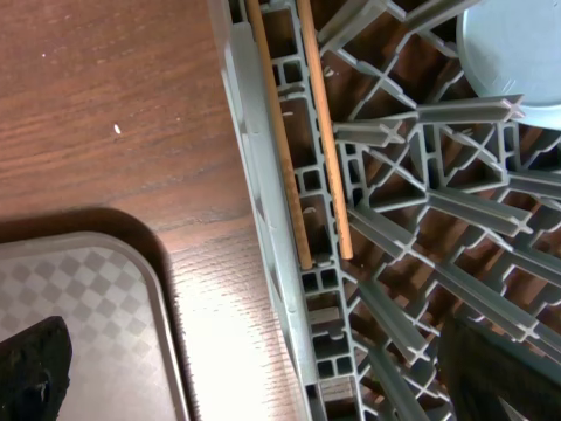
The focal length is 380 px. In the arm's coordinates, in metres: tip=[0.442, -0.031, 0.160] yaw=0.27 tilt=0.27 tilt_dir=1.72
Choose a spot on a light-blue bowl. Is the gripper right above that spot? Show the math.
Light-blue bowl: pixel (559, 59)
Spot straight below the gripper: (239, 219)
Offset right in the image ≈ 0.130 m
Offset up in the image ≈ 0.085 m
Image right, in the arm's axes = (cos(yaw), sin(yaw)) = (cos(0.27), sin(0.27)) = (0.964, 0.267)
Image up, in the arm's axes = (-sin(yaw), cos(yaw)) = (-0.267, 0.964)
Move = offset right × image right + offset up × image up = 0.130 × (0.964, 0.267) + 0.085 × (-0.267, 0.964) = (0.103, 0.117) m
Goal = tip + move = (0.442, -0.031) + (0.103, 0.117) = (0.545, 0.086) m
Length of the move = √(0.103² + 0.117²) = 0.156 m
Lined up (within 0.02 m)? 0.156 ≥ 0.02, so no
